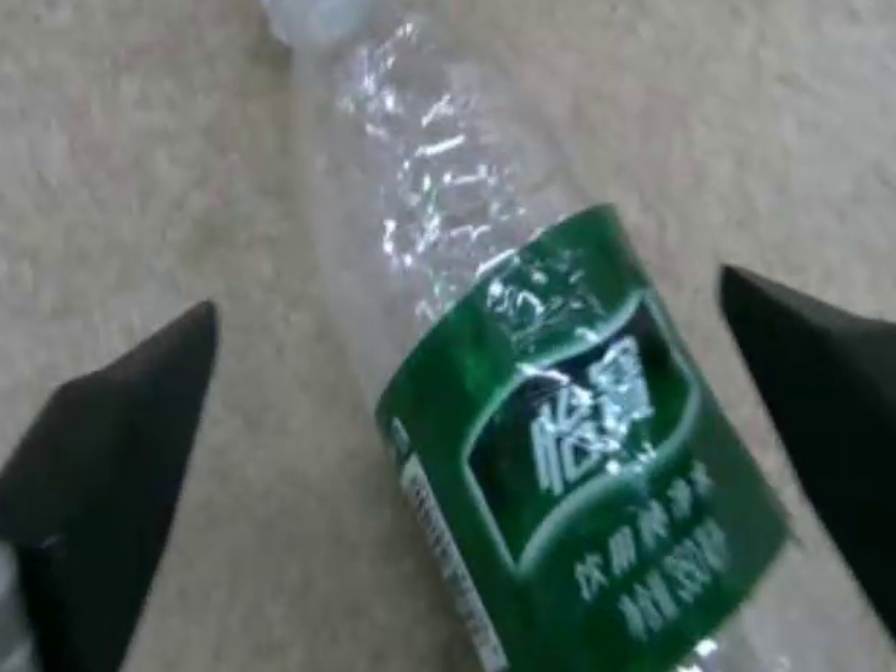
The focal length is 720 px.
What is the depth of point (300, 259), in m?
0.17
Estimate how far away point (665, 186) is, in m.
0.20
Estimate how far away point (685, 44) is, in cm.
22.1
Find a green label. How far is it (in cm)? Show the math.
Pixel: (601, 520)
Opposite edges: (436, 554), (713, 399)
Span in pixels = √((713 − 436)² + (554 − 399)²) = 317 px
True span ≈ 5.1 cm
Distance from the camera = focal length × true span ÷ span in pixels = 720 × 5.1 ÷ 317 = 11.6 cm
